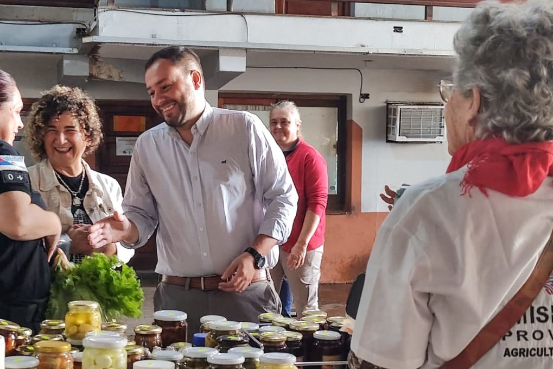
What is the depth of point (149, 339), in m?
2.045
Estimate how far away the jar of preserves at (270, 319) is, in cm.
232.2
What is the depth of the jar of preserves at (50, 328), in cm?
203.3
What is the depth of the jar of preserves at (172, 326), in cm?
218.6
